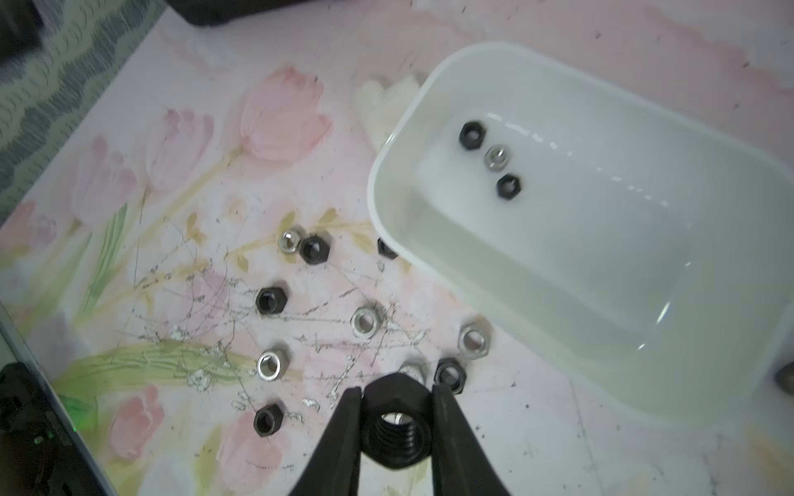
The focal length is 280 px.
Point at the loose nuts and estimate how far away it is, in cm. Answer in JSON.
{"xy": [364, 323], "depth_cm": 25.1}
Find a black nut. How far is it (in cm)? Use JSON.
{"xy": [398, 433], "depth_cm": 9.2}
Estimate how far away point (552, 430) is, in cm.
21.1
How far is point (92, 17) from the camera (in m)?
0.339
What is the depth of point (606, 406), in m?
0.208
